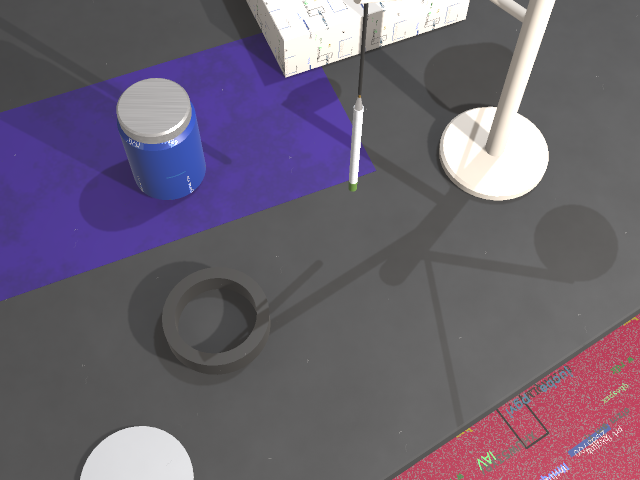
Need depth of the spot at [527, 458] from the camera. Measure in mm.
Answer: It's about 1371mm away.
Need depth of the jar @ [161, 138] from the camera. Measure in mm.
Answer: It's about 793mm away.
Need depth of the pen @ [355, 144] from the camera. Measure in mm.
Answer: It's about 722mm away.
